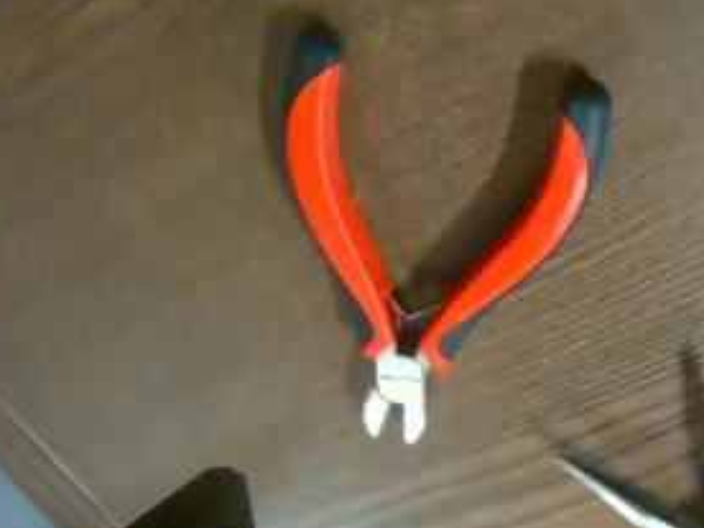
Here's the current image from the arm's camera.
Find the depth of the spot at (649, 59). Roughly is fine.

18 centimetres

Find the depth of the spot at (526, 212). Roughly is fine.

19 centimetres

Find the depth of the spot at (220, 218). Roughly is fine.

22 centimetres

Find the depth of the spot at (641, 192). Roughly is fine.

19 centimetres

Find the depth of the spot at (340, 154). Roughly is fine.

20 centimetres

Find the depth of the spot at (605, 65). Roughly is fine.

18 centimetres

